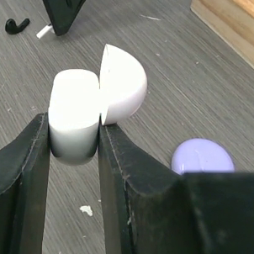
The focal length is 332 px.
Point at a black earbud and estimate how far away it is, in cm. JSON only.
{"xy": [16, 26], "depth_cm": 37.1}
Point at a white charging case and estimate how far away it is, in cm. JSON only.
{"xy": [74, 108], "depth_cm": 12.9}
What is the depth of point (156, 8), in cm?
40.7
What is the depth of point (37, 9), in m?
0.40
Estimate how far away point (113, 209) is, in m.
0.08
